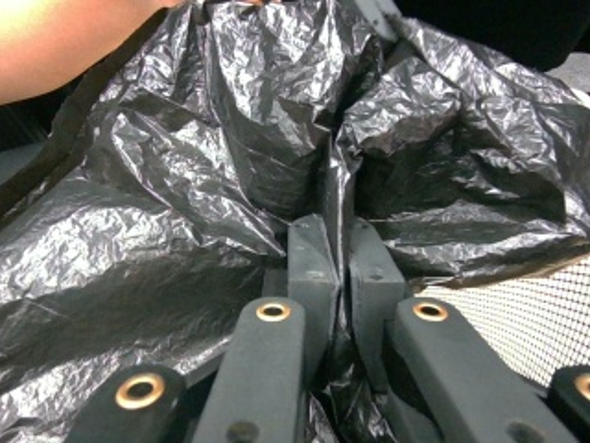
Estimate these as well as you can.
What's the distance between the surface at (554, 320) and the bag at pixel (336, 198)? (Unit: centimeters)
39.6cm
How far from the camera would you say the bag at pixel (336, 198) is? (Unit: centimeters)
9.2cm
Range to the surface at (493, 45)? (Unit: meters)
1.345m
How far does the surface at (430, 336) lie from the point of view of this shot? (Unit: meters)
0.066m
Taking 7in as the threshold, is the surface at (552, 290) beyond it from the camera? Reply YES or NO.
YES
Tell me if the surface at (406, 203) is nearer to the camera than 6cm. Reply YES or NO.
NO
